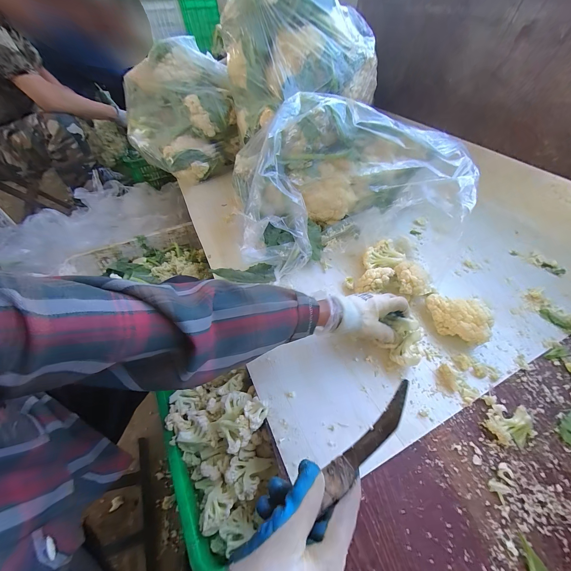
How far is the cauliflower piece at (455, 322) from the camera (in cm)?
47.7
